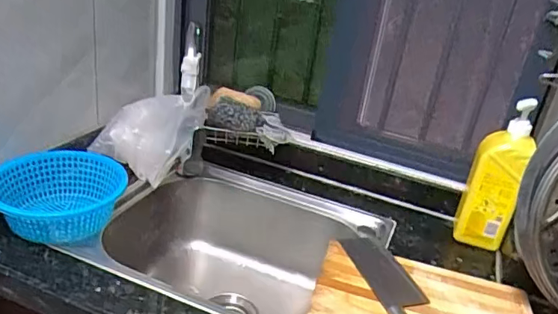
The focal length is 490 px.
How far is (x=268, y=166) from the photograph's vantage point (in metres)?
1.07

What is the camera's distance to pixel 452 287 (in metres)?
0.80

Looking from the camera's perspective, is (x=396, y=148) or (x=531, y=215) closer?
(x=531, y=215)

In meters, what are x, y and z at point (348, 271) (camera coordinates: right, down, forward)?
(0.109, 0.178, 0.772)

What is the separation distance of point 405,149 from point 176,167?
1.548 feet

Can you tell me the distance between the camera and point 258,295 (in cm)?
105.1

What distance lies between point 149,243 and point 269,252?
269 mm

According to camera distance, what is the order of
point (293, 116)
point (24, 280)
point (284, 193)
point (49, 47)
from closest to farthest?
point (24, 280)
point (49, 47)
point (284, 193)
point (293, 116)

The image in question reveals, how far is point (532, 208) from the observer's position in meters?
0.70

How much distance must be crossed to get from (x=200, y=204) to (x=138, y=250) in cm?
18.7

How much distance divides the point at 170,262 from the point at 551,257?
0.73 m

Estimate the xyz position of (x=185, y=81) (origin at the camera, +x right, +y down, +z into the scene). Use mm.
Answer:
(-142, -115, 755)

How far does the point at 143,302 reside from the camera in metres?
0.69

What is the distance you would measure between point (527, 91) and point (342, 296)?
0.53 meters

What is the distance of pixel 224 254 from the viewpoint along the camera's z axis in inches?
41.65

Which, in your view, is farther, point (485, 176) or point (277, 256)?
point (277, 256)

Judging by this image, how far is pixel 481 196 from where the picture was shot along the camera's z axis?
2.917 feet

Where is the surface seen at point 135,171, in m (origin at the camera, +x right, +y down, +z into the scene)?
(-0.269, 0.027, 0.927)

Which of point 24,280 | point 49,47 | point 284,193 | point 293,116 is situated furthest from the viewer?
point 293,116

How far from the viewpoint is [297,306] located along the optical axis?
1.03m

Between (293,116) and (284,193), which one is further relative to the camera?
(293,116)

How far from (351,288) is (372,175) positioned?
1.164ft

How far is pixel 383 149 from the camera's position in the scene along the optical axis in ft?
3.31
